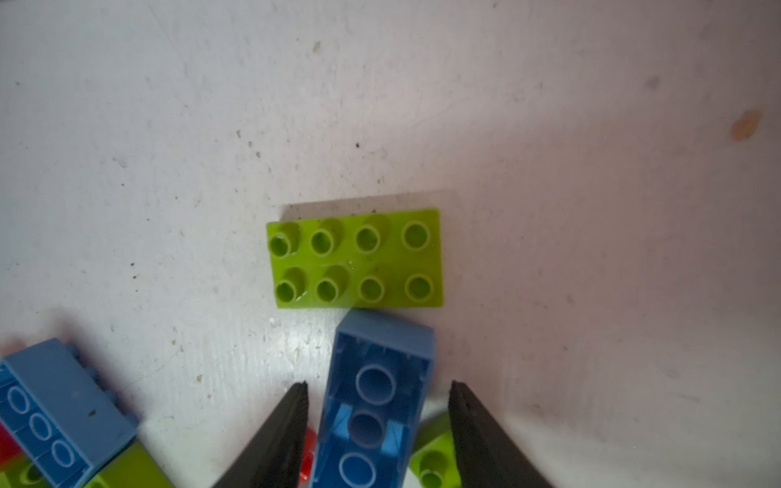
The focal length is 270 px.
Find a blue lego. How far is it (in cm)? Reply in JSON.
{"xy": [383, 348], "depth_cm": 9.0}
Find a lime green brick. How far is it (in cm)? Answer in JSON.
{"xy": [367, 261], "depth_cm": 9.7}
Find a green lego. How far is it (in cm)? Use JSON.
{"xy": [432, 461], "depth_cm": 10.2}
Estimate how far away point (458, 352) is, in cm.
10.4
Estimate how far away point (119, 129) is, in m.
0.120
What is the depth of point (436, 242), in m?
0.090
